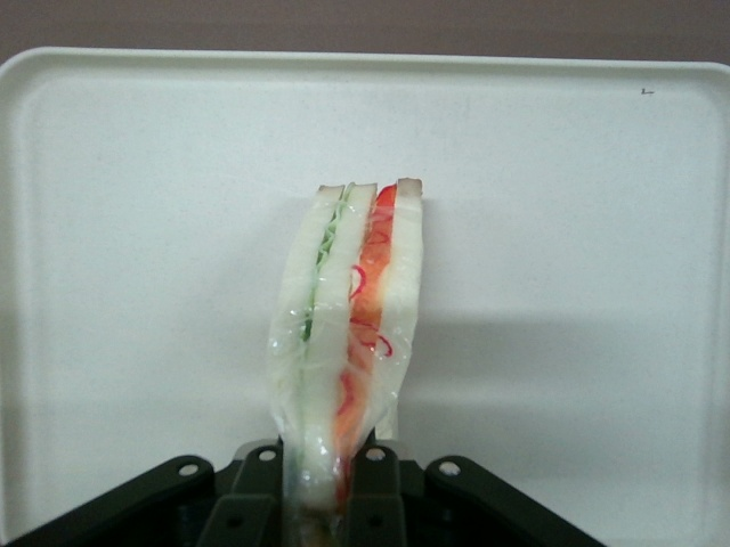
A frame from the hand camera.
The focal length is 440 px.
* **the spot at pixel [597, 299] depth estimate:** 22.6 cm
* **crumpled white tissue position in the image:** can't see any crumpled white tissue
* **sandwich in frame:** yes
* **the spot at pixel [66, 390] z distance from camera:** 22.4 cm
